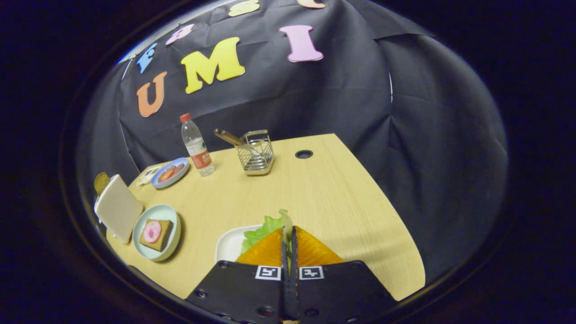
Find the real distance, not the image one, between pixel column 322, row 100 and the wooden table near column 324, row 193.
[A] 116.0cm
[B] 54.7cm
B

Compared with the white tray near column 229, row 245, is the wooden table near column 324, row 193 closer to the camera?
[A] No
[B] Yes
A

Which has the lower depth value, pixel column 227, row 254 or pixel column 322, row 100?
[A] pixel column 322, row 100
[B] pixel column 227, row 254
B

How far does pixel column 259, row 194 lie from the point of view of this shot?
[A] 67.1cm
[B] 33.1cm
B

